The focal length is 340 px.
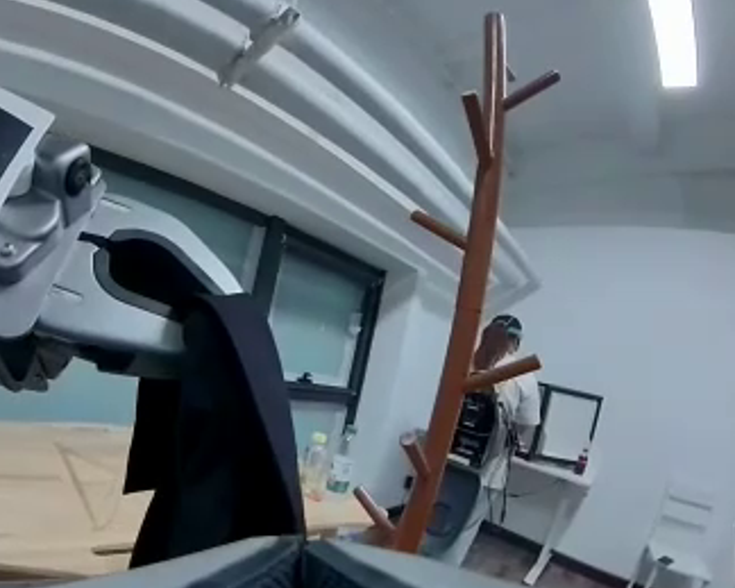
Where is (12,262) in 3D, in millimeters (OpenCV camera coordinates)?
(-126, -20, 87)

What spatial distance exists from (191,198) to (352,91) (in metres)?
0.890

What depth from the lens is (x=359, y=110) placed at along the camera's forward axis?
54.45 inches

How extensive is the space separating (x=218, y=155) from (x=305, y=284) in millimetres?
931

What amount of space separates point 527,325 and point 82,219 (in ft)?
10.025

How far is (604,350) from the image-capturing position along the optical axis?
92.84 inches

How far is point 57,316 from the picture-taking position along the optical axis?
0.330 ft

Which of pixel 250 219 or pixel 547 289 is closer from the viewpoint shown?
pixel 250 219

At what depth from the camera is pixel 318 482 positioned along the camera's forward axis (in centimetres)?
86.7

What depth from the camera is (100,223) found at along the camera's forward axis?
0.138 metres

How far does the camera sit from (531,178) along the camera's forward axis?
3.154 metres

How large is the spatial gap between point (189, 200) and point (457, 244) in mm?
1466

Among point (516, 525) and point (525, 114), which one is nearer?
point (516, 525)

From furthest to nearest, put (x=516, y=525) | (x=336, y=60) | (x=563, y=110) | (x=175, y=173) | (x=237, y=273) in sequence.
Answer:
(x=563, y=110)
(x=516, y=525)
(x=237, y=273)
(x=175, y=173)
(x=336, y=60)

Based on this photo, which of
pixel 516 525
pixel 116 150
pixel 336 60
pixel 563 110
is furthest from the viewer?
pixel 563 110

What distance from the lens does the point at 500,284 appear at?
9.939ft

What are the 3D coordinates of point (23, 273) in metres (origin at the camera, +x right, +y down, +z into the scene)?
(-0.127, -0.016, 0.093)

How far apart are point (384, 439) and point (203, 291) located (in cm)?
224.0

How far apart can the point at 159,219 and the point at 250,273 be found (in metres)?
1.696

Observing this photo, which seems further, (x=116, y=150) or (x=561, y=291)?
(x=561, y=291)

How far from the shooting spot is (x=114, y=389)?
47.75 inches

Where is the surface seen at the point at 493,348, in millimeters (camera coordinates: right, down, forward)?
(671, 268, 1808)

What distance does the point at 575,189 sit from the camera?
286.6cm
